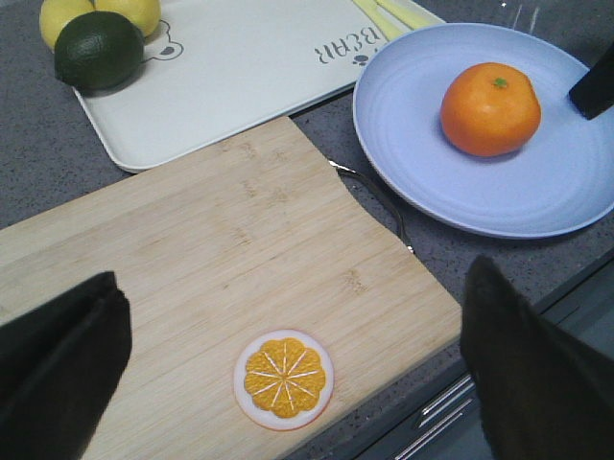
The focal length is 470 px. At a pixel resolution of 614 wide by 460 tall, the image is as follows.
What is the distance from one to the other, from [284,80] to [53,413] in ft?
1.43

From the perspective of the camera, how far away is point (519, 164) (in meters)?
0.40

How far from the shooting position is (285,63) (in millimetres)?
497

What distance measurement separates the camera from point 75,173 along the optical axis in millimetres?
406

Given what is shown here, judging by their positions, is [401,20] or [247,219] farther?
[401,20]

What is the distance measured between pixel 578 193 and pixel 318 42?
30.2 cm

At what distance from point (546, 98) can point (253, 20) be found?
1.074ft

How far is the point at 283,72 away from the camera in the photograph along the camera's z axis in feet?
1.60

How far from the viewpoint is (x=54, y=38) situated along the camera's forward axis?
46.7 cm

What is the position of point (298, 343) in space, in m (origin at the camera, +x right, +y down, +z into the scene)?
(-0.005, 0.082, 0.288)

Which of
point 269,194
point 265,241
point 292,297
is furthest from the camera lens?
point 269,194

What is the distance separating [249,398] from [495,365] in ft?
0.68

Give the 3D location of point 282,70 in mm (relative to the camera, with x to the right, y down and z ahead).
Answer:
(-26, -144, 489)

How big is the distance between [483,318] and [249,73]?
0.44 m

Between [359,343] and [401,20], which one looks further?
[401,20]

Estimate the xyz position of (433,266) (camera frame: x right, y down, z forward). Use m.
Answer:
(0.091, 0.042, 0.343)

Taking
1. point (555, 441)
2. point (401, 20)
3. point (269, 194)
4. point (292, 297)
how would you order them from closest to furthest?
point (555, 441), point (292, 297), point (269, 194), point (401, 20)

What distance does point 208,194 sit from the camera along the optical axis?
1.209 ft

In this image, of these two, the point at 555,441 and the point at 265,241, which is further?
the point at 265,241

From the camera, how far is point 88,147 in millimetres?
427

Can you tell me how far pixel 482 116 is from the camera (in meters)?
0.38

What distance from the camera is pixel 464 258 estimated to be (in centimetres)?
34.6

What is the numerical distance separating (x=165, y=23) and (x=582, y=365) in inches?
22.66
